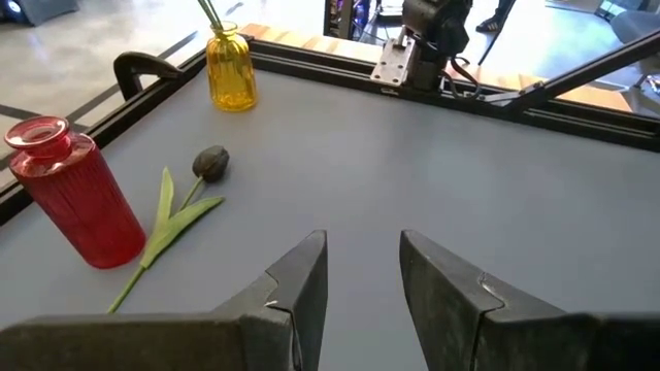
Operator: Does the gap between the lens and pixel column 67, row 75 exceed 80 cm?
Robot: yep
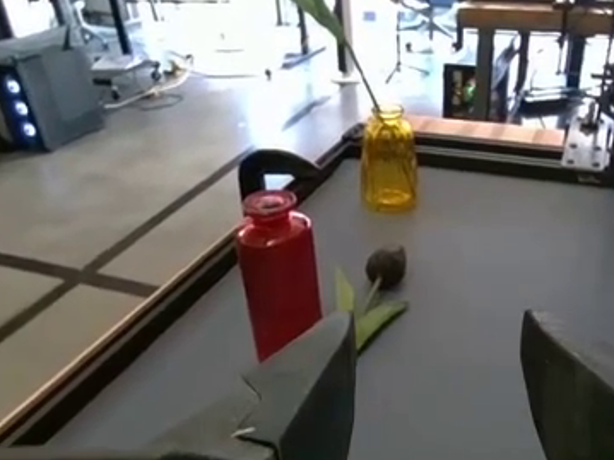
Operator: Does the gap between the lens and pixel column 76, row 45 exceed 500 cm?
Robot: nope
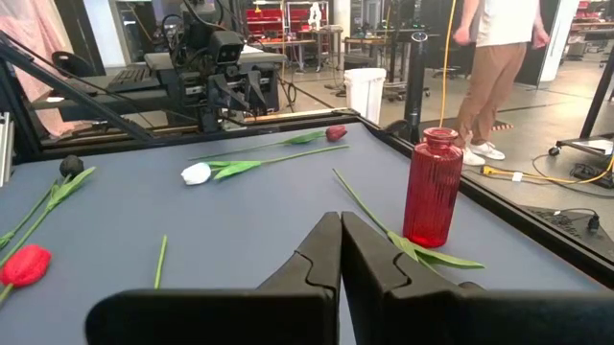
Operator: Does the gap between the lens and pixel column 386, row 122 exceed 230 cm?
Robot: yep
